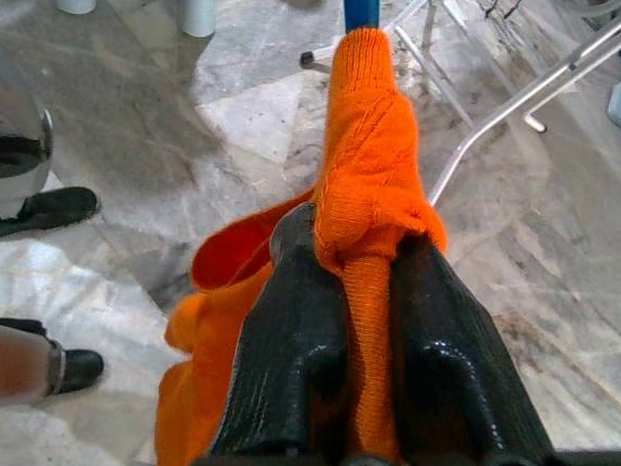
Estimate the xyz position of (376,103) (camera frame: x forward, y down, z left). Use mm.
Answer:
(75, -23, -11)

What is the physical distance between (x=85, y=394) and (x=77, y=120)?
1.665 ft

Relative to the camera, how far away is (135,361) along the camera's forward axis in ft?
2.481

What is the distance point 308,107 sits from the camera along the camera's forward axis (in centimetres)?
102.8

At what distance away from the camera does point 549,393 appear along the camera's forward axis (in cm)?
99.4

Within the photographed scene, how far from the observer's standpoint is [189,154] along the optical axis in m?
0.906

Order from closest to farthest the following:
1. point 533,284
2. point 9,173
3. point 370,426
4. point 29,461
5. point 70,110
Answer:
point 370,426 < point 9,173 < point 29,461 < point 70,110 < point 533,284

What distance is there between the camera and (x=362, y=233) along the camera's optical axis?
6.7 centimetres

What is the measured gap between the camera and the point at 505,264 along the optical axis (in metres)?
1.067

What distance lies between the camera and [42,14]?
90.0cm

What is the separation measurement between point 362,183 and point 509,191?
47.38 inches

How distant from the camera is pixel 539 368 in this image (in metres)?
1.004

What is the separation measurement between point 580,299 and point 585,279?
64 millimetres

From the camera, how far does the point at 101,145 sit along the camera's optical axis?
857 mm

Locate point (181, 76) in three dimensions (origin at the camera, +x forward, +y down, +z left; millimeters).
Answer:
(951, -343, 282)

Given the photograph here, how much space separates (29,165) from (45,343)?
0.178 meters

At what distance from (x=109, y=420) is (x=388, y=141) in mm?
793

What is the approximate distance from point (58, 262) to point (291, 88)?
2.004 feet

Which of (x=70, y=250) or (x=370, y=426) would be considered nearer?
(x=370, y=426)

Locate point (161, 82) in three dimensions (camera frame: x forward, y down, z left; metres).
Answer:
(0.932, -0.322, 0.320)

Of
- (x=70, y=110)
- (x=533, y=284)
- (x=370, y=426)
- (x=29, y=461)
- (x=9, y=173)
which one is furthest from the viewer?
(x=533, y=284)

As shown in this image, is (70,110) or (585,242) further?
(585,242)

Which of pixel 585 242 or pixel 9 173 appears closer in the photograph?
pixel 9 173
